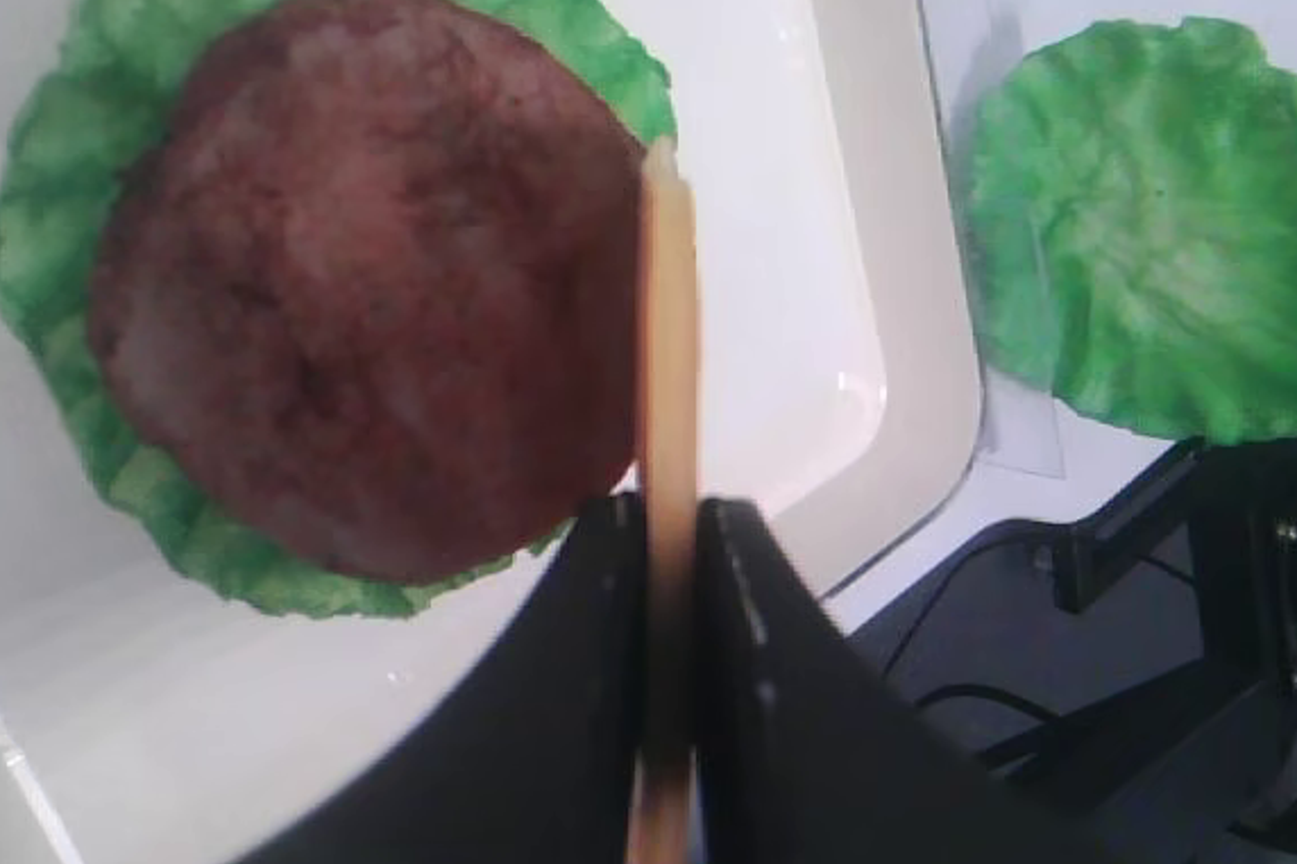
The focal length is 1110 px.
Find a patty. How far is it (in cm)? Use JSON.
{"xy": [368, 277], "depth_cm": 16.3}
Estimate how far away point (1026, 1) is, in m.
0.321
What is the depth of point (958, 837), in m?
0.061
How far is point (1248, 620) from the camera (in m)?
0.437
